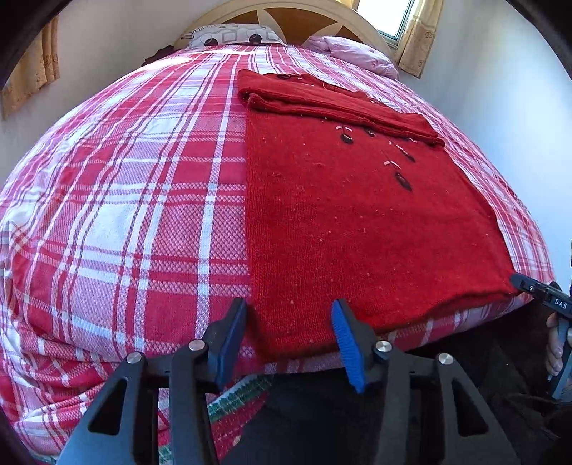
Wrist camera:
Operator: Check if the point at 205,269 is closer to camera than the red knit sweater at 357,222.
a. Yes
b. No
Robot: a
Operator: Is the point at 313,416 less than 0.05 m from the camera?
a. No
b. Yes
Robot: a
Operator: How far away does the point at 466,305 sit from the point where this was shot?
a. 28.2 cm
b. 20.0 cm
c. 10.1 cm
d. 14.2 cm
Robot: d
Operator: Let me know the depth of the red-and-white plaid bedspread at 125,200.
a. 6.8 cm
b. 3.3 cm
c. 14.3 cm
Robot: c
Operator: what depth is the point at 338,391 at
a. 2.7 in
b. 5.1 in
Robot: b
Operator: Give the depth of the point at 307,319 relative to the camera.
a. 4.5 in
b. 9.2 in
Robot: a
